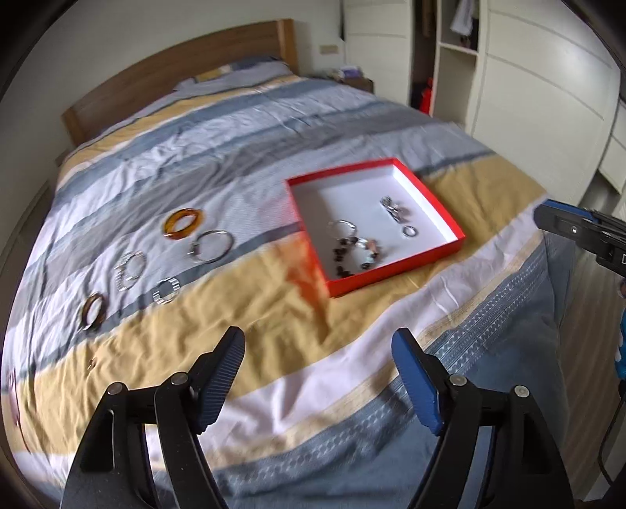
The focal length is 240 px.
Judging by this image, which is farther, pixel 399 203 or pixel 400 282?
pixel 399 203

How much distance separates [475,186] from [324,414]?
1.548ft

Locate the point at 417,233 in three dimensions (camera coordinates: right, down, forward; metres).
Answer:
(0.149, -0.050, 0.338)

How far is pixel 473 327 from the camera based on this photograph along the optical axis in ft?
0.696

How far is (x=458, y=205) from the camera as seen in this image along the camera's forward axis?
14.26 inches

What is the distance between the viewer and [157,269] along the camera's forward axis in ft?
1.054

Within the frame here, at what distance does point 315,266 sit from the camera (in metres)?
0.314

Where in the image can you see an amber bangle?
(183, 222)

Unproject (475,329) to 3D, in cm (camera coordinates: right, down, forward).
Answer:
(16.5, 6.6, 20.9)

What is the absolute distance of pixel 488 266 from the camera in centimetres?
28.4

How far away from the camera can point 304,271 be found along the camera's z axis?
1.005 feet

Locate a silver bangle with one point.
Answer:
(211, 244)

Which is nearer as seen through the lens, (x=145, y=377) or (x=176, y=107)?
(x=145, y=377)

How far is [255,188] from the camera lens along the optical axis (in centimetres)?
42.6

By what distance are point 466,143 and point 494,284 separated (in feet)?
1.529

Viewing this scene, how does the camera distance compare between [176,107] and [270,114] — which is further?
[176,107]

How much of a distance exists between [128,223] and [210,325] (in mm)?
359

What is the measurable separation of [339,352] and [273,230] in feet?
0.667

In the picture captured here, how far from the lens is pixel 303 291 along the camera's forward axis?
0.288 metres

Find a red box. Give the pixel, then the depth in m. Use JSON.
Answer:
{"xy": [395, 264], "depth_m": 0.270}
